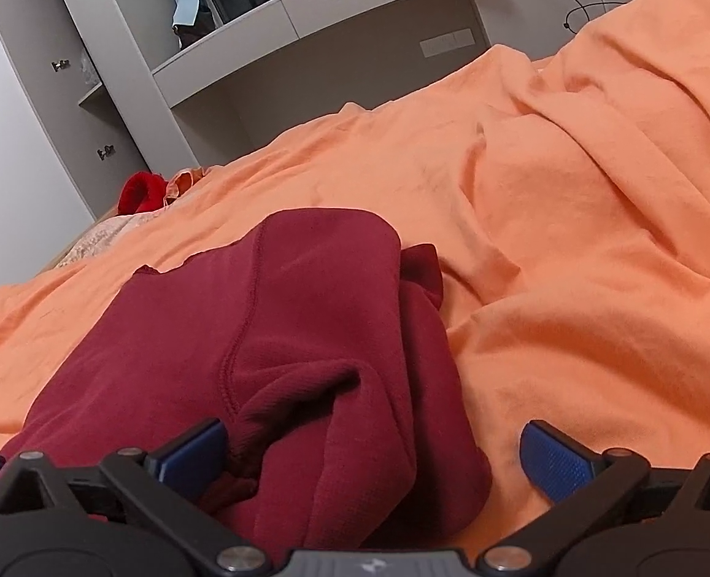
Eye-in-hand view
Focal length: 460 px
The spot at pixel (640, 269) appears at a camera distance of 19.0 cm.
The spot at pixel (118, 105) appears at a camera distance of 189.6 cm.
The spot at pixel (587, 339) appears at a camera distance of 15.4 cm.
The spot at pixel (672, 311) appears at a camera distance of 16.6 cm.
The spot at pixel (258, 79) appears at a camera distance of 224.4 cm.
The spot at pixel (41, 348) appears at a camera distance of 50.1 cm.
